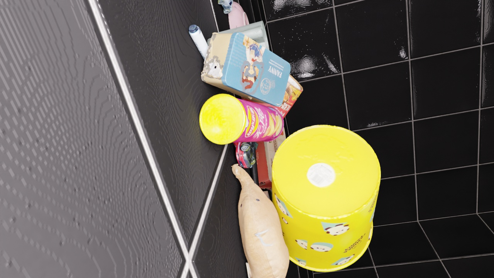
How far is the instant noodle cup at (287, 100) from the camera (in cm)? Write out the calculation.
Edges: (258, 103), (291, 75)
True size parallel to the image plane: about 11.0 cm
Apparent size = sqrt((291 - 258)^2 + (103 - 75)^2) = 43 px
Focal length: about 350 px
Distance = focal length * true size / apparent size = 350 * 11.0 / 43 = 89.5 cm
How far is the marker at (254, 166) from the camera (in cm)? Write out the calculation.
Edges: (254, 142), (255, 183)
True size parallel to the image plane: about 9.9 cm
Apparent size = sqrt((255 - 254)^2 + (183 - 142)^2) = 41 px
Distance = focal length * true size / apparent size = 350 * 9.9 / 41 = 84.5 cm
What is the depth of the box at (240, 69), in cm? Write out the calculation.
Edges: (207, 53), (287, 84)
True size parallel to the image plane: about 14.9 cm
Apparent size = sqrt((287 - 207)^2 + (84 - 53)^2) = 86 px
Distance = focal length * true size / apparent size = 350 * 14.9 / 86 = 60.6 cm
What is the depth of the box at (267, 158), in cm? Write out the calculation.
Edges: (282, 128), (265, 188)
True size parallel to the image plane: about 16.1 cm
Apparent size = sqrt((282 - 265)^2 + (188 - 128)^2) = 62 px
Distance = focal length * true size / apparent size = 350 * 16.1 / 62 = 90.9 cm
